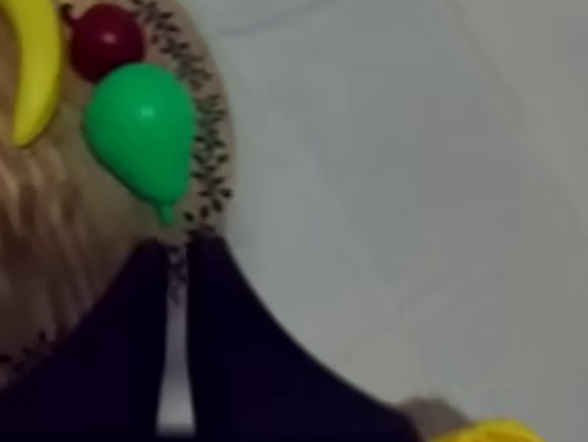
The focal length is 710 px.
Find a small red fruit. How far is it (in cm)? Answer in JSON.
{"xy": [106, 33], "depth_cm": 41.6}
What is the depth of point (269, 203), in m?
0.447
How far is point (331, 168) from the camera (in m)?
0.468
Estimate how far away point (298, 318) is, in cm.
42.7
